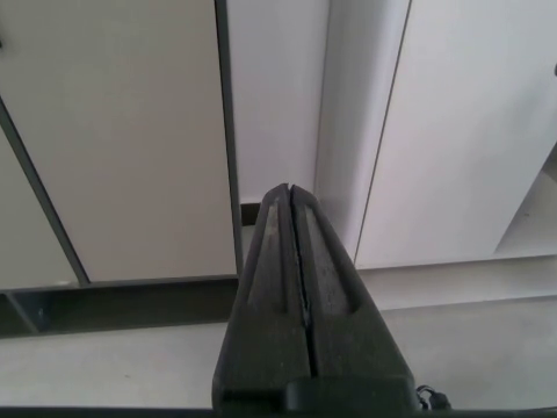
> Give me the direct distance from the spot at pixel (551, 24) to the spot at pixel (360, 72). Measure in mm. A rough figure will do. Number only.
221
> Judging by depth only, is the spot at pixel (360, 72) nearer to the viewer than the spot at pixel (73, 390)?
yes
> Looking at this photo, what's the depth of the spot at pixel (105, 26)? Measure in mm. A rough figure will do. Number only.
398
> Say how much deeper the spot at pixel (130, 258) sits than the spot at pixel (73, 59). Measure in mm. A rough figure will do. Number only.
196
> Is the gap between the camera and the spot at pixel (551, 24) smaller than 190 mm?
no
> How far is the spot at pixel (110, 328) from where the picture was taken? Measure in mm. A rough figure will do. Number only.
721
